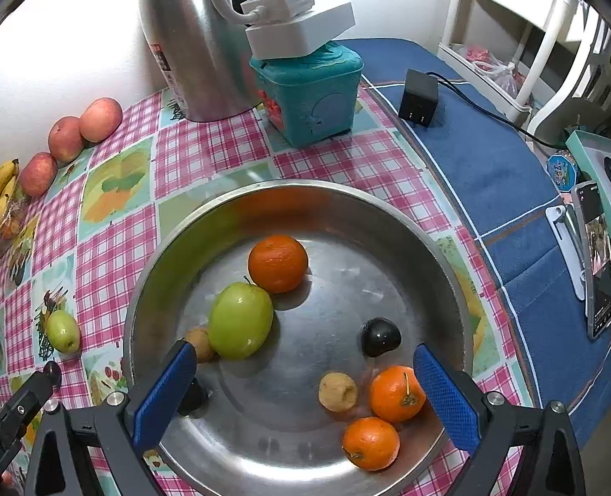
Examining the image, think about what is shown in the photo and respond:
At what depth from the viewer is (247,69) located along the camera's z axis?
9.10 inches

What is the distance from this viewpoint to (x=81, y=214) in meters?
0.234

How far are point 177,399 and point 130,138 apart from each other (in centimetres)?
34.9

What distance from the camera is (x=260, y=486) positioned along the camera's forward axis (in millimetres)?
119

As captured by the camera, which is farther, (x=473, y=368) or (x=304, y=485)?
(x=473, y=368)

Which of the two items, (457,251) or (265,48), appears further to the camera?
(457,251)

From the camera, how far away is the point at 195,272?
18.8cm

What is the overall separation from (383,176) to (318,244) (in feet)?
0.297

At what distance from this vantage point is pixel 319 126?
8.64 inches

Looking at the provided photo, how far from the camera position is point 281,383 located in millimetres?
162

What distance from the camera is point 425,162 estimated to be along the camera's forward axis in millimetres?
228

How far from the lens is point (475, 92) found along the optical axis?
287 millimetres

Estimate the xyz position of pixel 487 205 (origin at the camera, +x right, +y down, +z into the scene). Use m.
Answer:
(0.178, -0.045, 0.208)

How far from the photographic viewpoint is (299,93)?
0.178 metres

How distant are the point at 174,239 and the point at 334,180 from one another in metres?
0.140

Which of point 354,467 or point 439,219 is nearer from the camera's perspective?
point 354,467

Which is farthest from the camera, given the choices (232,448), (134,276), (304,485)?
(134,276)

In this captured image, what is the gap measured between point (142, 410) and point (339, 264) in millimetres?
159

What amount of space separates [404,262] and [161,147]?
0.286 m

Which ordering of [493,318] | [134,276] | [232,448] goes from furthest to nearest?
[134,276], [493,318], [232,448]

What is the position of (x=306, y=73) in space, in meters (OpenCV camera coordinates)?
(0.001, -0.131, 0.164)

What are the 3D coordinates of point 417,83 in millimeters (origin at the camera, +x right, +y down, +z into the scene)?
(122, -184, 228)

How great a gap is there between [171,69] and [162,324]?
0.252 meters
